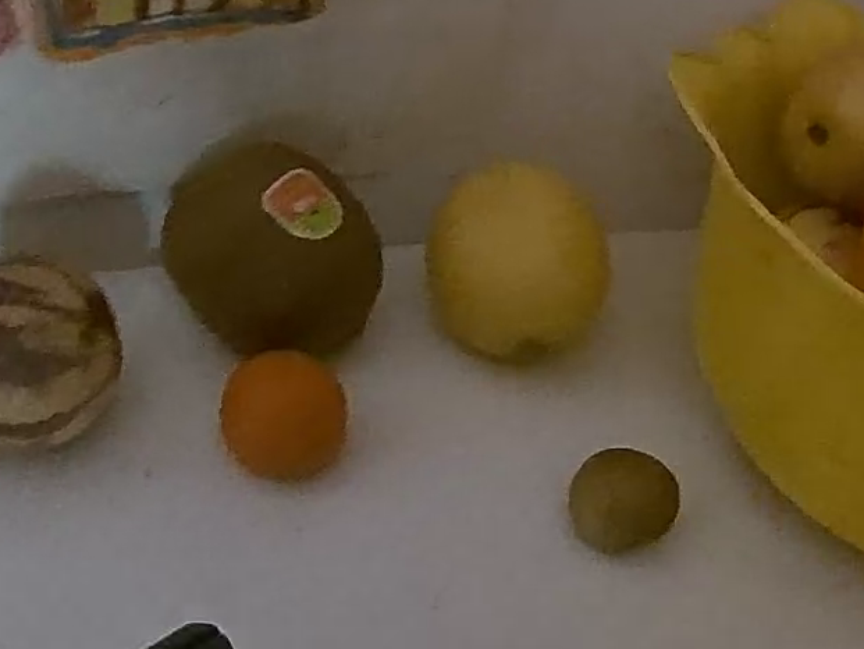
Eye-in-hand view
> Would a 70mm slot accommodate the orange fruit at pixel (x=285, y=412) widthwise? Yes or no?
yes
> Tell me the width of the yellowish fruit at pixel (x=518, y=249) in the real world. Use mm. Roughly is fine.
about 53mm
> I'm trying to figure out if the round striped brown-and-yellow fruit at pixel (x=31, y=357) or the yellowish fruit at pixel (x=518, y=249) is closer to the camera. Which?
the round striped brown-and-yellow fruit
